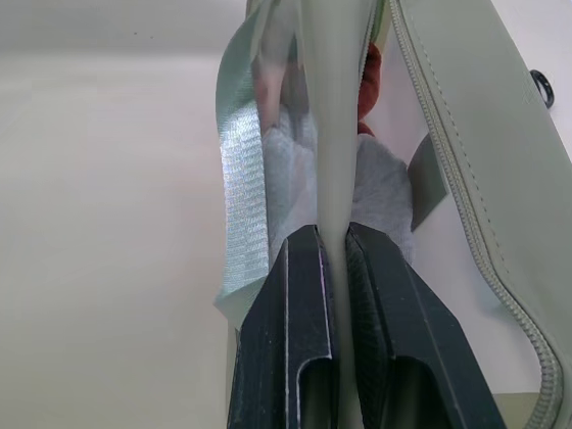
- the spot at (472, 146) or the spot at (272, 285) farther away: spot at (472, 146)
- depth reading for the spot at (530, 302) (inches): 3.2
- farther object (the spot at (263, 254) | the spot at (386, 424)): spot at (263, 254)
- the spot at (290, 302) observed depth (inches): 2.5
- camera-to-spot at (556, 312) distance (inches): 3.2
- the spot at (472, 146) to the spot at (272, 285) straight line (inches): 2.4
